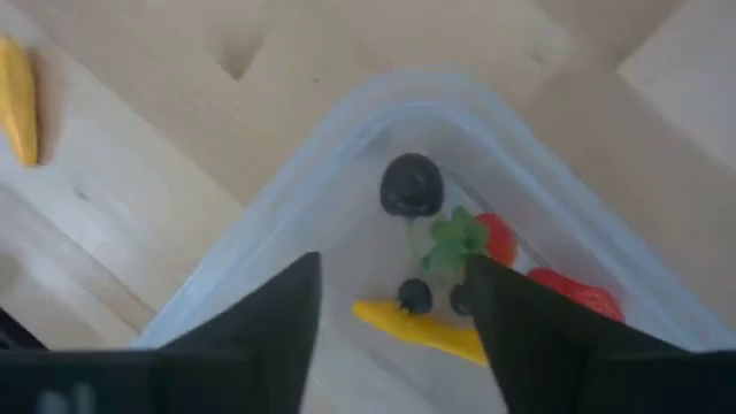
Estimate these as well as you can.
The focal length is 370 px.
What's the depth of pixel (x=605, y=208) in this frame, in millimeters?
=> About 146 mm from the camera.
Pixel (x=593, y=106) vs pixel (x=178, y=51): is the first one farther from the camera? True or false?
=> False.
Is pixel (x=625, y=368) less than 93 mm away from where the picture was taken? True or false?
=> True.
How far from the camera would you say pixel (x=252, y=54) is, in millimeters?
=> Pixel (x=252, y=54) sits about 162 mm away.
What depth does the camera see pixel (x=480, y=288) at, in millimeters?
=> Looks like 96 mm.
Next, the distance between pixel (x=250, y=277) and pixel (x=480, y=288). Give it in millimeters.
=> I'd say 132 mm.
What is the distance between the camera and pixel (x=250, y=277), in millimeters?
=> Roughly 193 mm from the viewpoint.
